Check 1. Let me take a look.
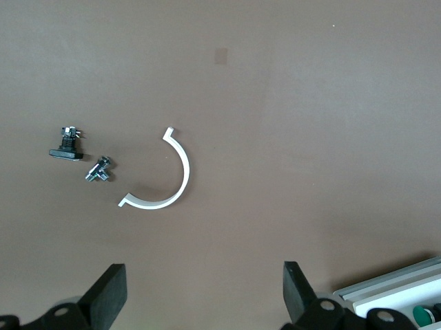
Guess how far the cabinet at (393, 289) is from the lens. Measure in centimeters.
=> 52.9 cm.
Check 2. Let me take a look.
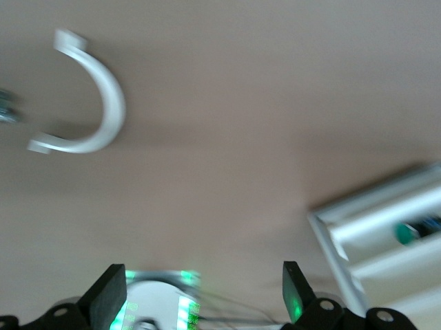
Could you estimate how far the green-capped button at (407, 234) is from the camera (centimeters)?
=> 45.0 cm.
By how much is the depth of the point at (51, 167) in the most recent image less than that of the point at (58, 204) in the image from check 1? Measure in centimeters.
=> 10.4 cm.
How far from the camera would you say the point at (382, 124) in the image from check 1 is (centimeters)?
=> 52.7 cm.
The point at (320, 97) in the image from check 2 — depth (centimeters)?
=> 42.9 cm.
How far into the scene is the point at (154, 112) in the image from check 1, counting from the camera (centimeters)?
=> 52.5 cm.
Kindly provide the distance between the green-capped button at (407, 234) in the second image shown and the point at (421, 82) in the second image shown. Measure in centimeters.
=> 25.1 cm.
